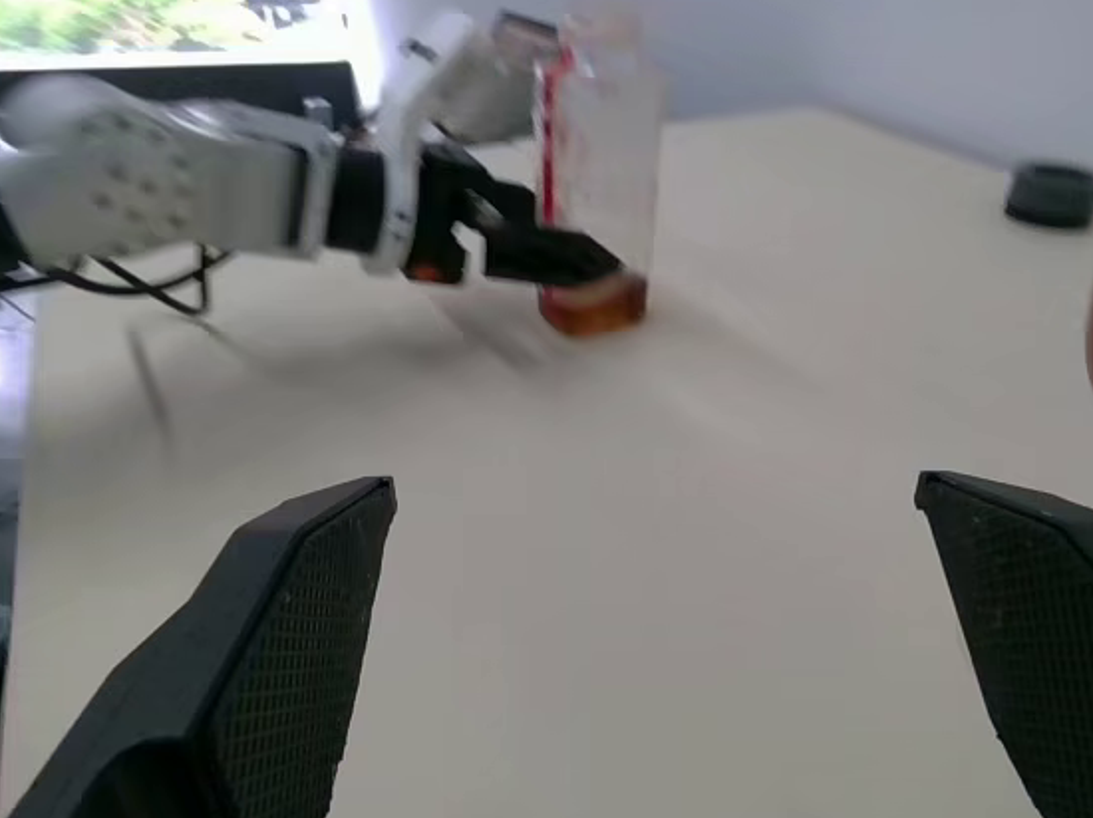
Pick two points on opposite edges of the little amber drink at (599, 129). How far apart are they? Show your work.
Physical size ≈ 16.1 cm
Edge pixels: (599, 6), (599, 332)
Apparent size = 332 - 6 = 326 px
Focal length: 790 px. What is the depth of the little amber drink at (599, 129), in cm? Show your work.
Distance = focal length * physical size / apparent size = 790 * 16.1 / 326 = 39.0 cm
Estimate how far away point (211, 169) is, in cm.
32.8
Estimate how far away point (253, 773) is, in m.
0.063
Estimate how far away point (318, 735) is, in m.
0.075
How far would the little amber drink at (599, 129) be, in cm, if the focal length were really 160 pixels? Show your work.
Distance = focal length * physical size / apparent size = 160 * 16.1 / 326 = 7.9 cm
